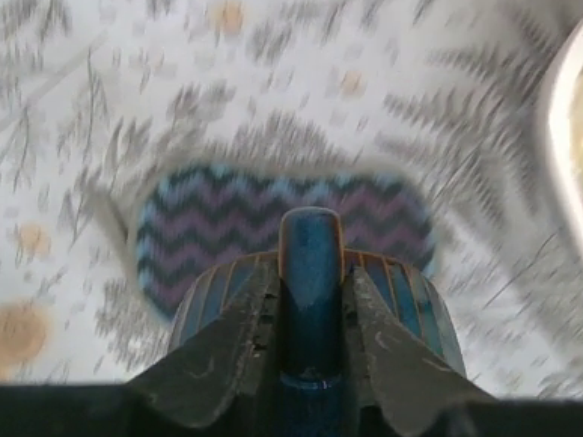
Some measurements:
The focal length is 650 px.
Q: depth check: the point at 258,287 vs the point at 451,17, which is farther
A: point at 451,17
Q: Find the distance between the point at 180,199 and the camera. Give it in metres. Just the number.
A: 0.306
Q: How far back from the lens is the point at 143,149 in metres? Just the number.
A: 0.318
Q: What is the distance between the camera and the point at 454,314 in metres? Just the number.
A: 0.338
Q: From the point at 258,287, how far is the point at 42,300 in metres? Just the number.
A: 0.239
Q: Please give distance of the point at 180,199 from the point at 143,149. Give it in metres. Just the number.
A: 0.034
